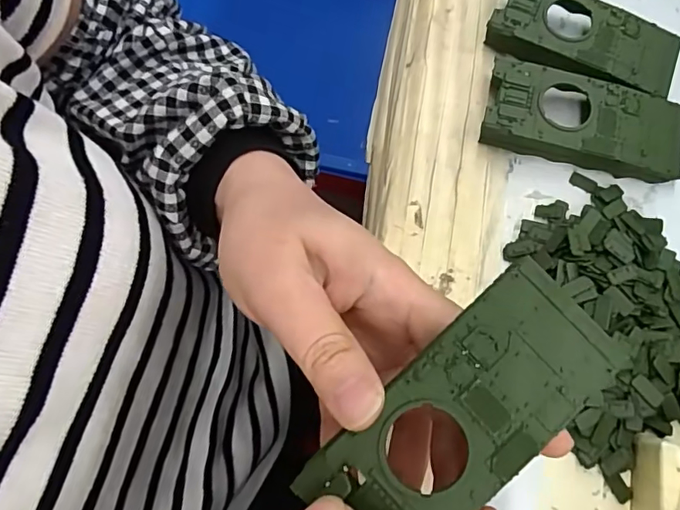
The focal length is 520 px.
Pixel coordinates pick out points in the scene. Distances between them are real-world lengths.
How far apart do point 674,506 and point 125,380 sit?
0.221 meters

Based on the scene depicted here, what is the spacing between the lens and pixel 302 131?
26.4cm

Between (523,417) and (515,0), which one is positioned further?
(515,0)

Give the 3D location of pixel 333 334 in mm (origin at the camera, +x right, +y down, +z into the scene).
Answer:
(0, 26, 177)

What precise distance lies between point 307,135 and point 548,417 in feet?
0.584

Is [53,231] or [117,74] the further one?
[117,74]

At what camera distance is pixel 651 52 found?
25.2cm

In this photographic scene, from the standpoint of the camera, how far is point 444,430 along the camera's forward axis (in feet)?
0.622

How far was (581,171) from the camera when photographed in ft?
0.829

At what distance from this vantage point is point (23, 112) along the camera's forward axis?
0.204m

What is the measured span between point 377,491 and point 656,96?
235 mm

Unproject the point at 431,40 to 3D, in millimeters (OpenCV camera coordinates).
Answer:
(53, -124, 285)

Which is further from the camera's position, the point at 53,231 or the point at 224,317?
the point at 224,317

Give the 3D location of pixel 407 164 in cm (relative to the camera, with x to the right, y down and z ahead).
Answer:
(3.6, -4.8, 26.6)

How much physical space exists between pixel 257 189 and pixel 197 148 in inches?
1.66

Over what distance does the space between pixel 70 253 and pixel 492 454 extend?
0.160 m

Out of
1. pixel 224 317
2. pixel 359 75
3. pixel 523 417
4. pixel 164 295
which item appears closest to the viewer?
pixel 523 417

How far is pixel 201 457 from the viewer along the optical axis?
0.323 meters

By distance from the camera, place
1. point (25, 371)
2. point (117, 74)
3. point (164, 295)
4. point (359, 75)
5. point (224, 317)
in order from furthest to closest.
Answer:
point (359, 75) > point (224, 317) > point (117, 74) > point (164, 295) > point (25, 371)

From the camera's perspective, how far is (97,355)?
21.9cm

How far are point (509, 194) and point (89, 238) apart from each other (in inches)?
7.28

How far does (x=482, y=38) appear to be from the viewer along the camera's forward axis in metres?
0.274

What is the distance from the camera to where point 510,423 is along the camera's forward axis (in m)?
0.157
